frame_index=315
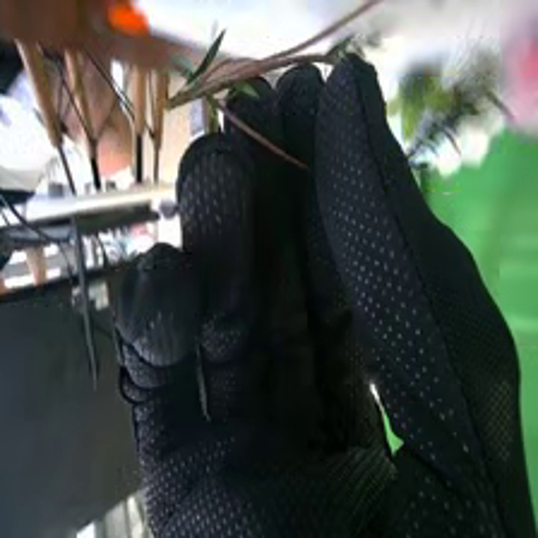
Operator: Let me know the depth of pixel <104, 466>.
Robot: 61.0 centimetres
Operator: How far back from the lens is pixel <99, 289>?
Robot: 61.2 centimetres
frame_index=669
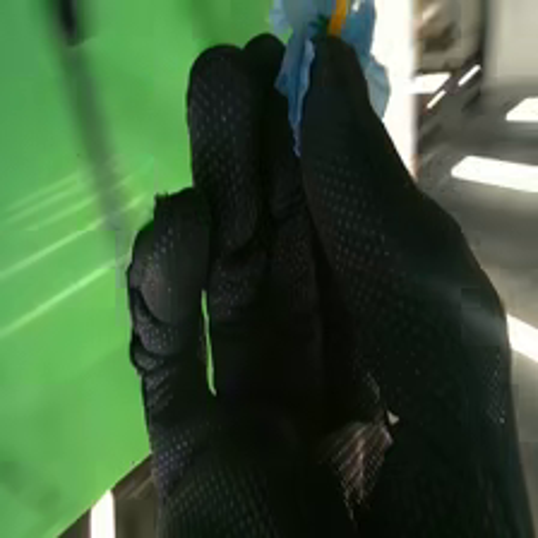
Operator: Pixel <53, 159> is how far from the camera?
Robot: 92.6 centimetres
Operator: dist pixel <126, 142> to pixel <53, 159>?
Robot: 22.8 centimetres
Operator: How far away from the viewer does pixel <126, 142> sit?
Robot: 103.4 centimetres
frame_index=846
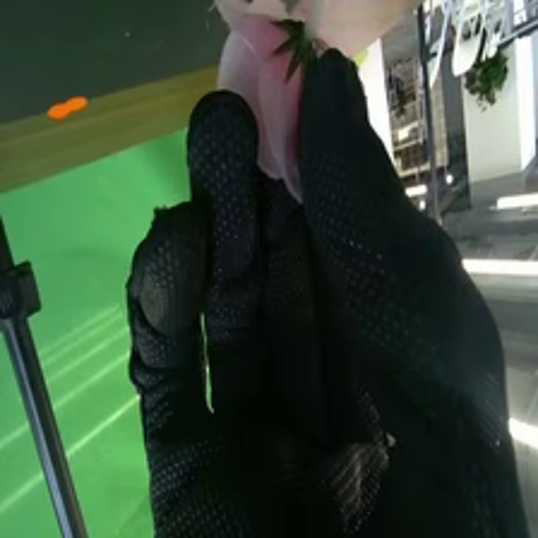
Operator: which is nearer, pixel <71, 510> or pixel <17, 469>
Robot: Pixel <71, 510>
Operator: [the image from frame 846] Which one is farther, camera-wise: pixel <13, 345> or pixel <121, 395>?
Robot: Pixel <121, 395>
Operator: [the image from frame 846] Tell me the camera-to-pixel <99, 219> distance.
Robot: 97.9 centimetres
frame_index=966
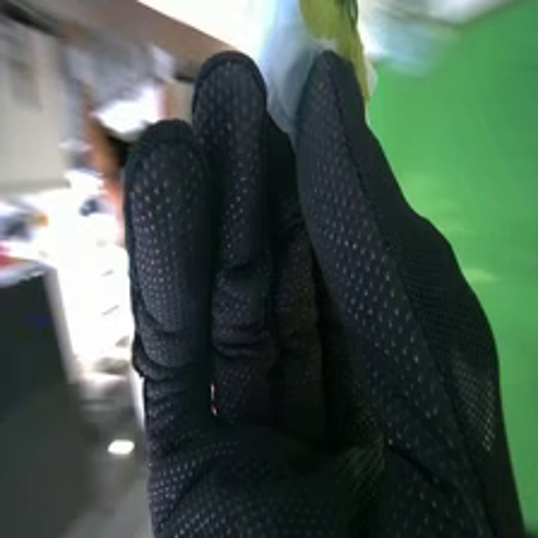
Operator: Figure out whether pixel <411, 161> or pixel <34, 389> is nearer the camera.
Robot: Pixel <34, 389>
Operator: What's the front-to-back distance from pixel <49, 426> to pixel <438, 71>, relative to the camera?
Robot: 37.7 centimetres
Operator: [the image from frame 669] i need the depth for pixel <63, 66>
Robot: 90.8 centimetres
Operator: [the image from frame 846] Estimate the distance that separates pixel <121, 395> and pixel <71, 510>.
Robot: 81.5 centimetres
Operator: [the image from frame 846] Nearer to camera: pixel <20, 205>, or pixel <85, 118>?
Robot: Pixel <85, 118>
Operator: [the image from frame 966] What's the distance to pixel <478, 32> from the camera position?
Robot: 92.2 centimetres
